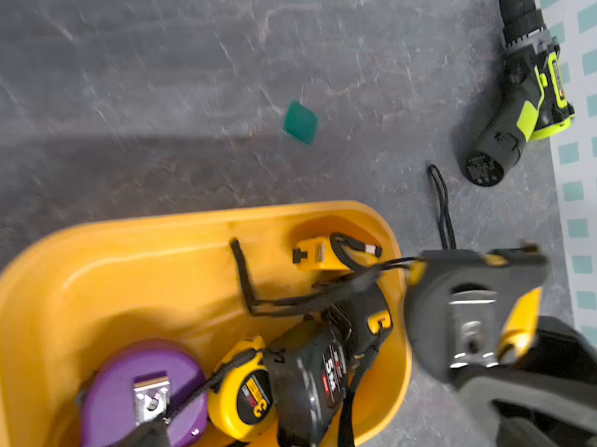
| tool-frame move to the small green square at x=300, y=124 | 21mm to the left, 46mm up and 253mm forward |
| the tape measure at x=243, y=413 lateral offset | 55mm to the left |
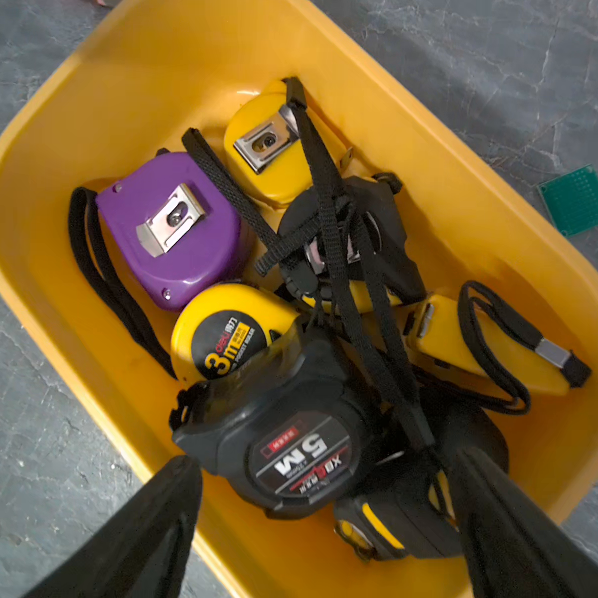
| tool-frame move to the small green square | 132mm to the right, 50mm up and 121mm forward |
| the tape measure at x=230, y=322 lateral offset | 46mm to the left |
